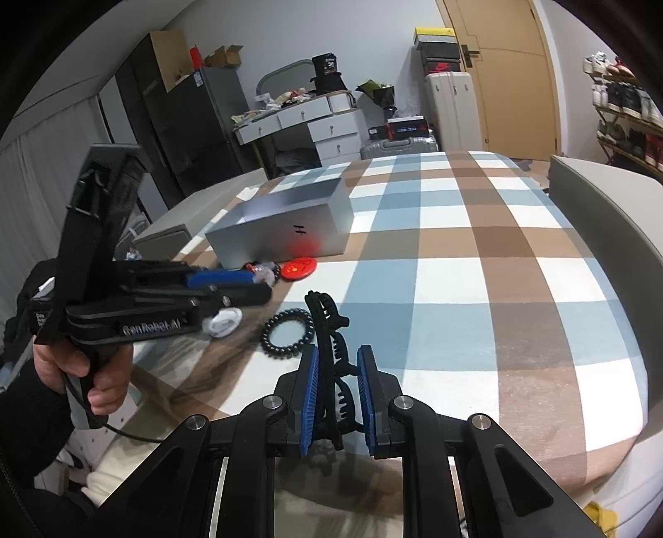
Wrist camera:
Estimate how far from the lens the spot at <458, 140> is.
Approx. 130.1 centimeters

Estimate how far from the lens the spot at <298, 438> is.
Approx. 6.5 centimeters

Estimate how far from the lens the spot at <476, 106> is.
Approx. 111.1 centimeters

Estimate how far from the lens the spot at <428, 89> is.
Approx. 125.4 centimeters

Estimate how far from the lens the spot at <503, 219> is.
Approx. 26.1 centimeters

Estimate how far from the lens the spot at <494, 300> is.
Approx. 18.0 centimeters

